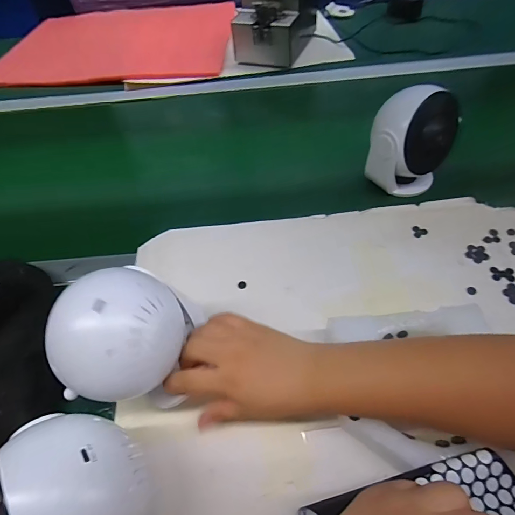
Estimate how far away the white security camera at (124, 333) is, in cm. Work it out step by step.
Edges: (46, 321), (204, 321)
Real size ≈ 12.7 cm
Size in pixels = 204 - 46 = 158 px
Focal length ≈ 360 px
Distance from the camera = focal length * real size / size in pixels = 360 * 12.7 / 158 = 28.9 cm
